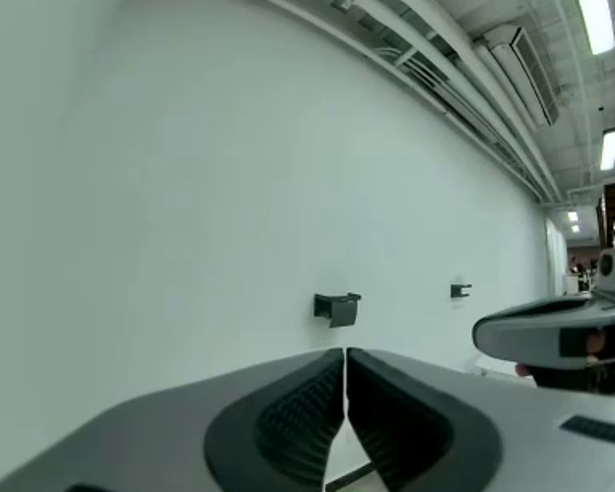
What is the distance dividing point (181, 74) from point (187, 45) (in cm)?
15.9

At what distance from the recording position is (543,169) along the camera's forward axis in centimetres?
210.9

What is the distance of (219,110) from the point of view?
0.87 metres

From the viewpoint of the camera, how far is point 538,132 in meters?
1.92

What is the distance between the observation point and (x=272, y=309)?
938 mm

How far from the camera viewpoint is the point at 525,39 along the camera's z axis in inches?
34.46

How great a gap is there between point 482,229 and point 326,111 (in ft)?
5.74

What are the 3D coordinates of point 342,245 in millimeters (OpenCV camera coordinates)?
(158, -3, 1108)

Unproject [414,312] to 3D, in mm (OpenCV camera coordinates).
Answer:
(623, 406, 1326)

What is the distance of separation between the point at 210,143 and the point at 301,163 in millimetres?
386

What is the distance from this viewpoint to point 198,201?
0.83 m

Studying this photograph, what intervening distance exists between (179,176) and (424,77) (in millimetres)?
1732

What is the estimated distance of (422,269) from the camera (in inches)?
54.39

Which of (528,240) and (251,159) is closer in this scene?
(251,159)

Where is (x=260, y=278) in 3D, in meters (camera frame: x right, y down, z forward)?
(-0.181, 0.125, 0.923)

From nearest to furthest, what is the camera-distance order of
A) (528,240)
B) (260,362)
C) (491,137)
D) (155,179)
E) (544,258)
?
(155,179) < (260,362) < (491,137) < (528,240) < (544,258)

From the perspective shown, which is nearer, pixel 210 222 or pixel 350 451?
pixel 210 222

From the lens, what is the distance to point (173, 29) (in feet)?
2.49

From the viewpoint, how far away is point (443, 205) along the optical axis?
5.062 feet

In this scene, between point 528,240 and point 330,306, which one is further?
point 528,240

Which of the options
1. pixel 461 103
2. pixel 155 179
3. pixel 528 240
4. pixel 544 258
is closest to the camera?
pixel 155 179

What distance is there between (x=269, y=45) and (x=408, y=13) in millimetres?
1032

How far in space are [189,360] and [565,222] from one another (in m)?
7.44
